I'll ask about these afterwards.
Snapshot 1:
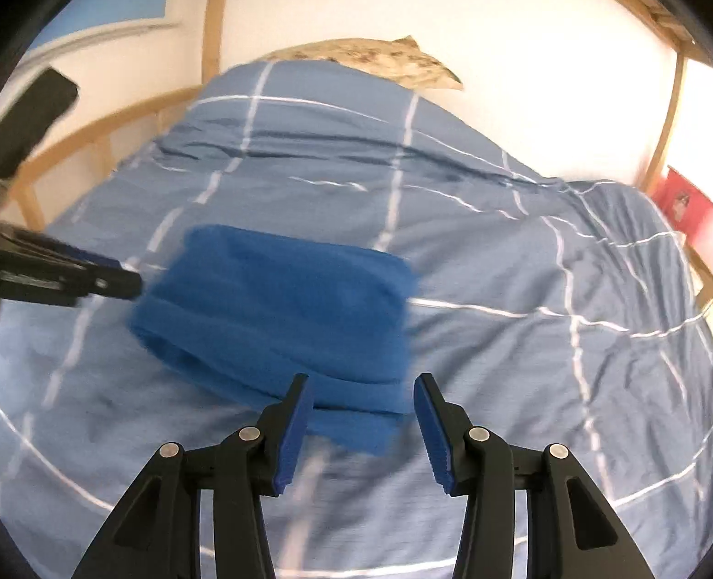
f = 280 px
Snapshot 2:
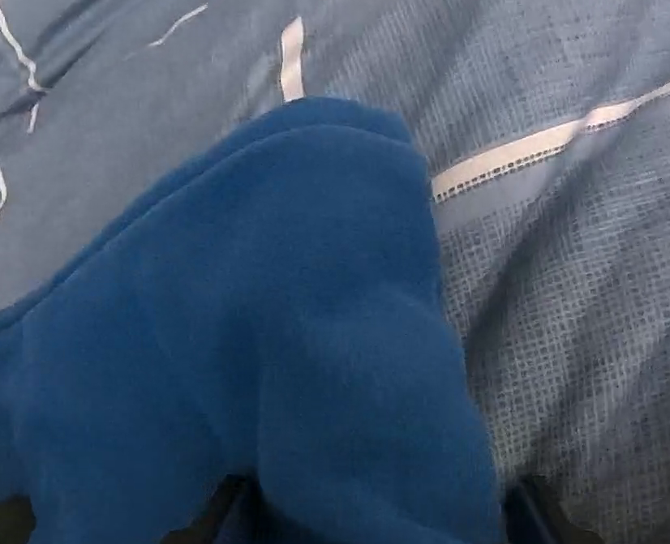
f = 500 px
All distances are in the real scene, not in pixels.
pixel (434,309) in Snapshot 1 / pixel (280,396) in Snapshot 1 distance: 20 centimetres
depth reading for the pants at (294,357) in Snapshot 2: 9 centimetres
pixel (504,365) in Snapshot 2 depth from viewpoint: 10 centimetres
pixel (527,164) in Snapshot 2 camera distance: 11 centimetres
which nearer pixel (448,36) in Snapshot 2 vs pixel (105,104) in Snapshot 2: pixel (448,36) in Snapshot 2
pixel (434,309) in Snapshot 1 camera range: 31 centimetres
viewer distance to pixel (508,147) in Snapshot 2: 11 centimetres
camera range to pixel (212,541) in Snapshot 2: 8 centimetres
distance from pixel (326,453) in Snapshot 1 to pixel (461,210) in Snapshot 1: 44 centimetres
